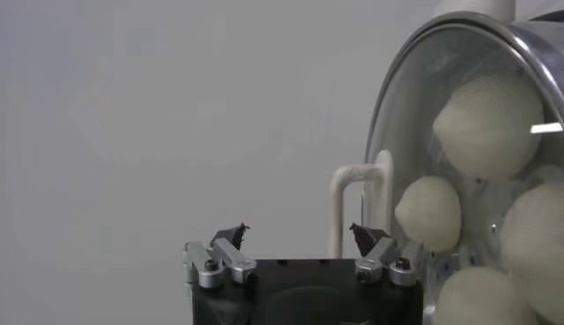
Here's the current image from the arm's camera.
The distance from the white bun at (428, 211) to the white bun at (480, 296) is 8.8cm.
